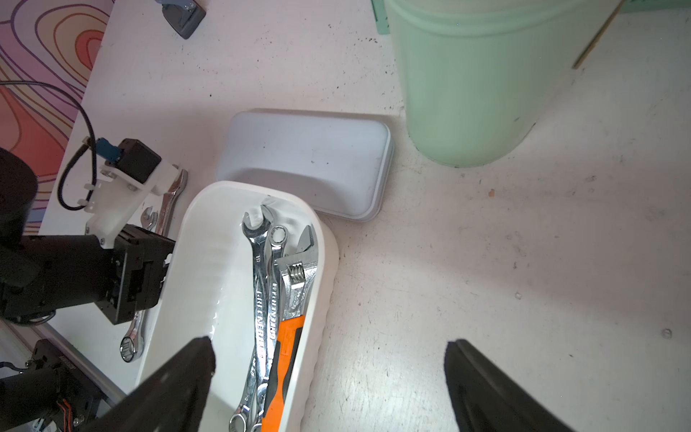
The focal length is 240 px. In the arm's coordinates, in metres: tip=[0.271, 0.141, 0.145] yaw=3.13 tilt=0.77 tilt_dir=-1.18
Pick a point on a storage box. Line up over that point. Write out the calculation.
Storage box: pixel (202, 261)
Going straight down, the gripper lands at: (392, 310)
Gap right in the image ≈ -0.197 m
Gap up in the image ≈ 0.042 m
Image right, in the arm's axes = (cos(yaw), sin(yaw)) = (cos(3.13), sin(3.13)) = (-1.000, 0.012)
Image up, in the arm's axes = (-sin(yaw), cos(yaw)) = (-0.012, -1.000)
Move = gap right * image right + gap up * image up = -0.197 * (-1.000, 0.012) + 0.042 * (-0.012, -1.000) = (0.196, -0.044) m
Goal = tip + move = (0.271, 0.141) + (0.196, -0.044) = (0.467, 0.097) m
Distance to move = sqrt(0.196^2 + (-0.044)^2) = 0.201 m
Lined up before the move (within 0.02 m)? 0.201 >= 0.02, so no
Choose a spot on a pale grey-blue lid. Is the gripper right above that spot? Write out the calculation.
Pale grey-blue lid: pixel (306, 161)
Going straight down, the gripper lands at: (392, 310)
Gap right in the image ≈ -0.077 m
Gap up in the image ≈ 0.137 m
Image right, in the arm's axes = (cos(yaw), sin(yaw)) = (cos(3.13), sin(3.13)) = (-1.000, 0.012)
Image up, in the arm's axes = (-sin(yaw), cos(yaw)) = (-0.012, -1.000)
Move = gap right * image right + gap up * image up = -0.077 * (-1.000, 0.012) + 0.137 * (-0.012, -1.000) = (0.075, -0.138) m
Goal = tip + move = (0.271, 0.141) + (0.075, -0.138) = (0.346, 0.003) m
Distance to move = sqrt(0.075^2 + (-0.138)^2) = 0.157 m
Lined up (within 0.02 m)? 0.157 >= 0.02, so no
